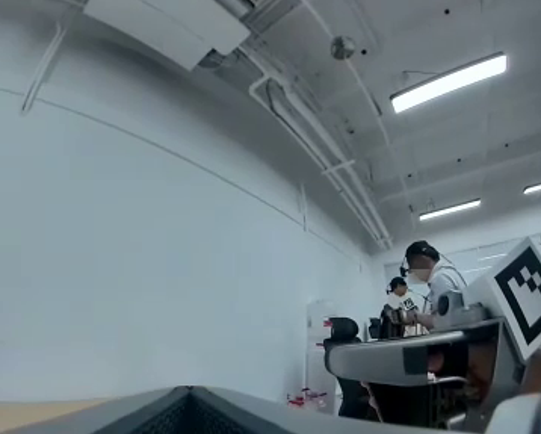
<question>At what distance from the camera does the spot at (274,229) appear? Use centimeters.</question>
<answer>about 219.6 cm</answer>
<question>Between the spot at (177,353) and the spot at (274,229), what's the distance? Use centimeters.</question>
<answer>about 145.4 cm</answer>
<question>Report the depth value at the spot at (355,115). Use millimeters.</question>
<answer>about 3649 mm</answer>
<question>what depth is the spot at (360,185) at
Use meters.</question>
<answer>about 3.325 m</answer>
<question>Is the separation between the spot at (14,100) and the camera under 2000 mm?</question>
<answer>yes</answer>
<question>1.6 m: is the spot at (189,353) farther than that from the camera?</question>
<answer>no</answer>
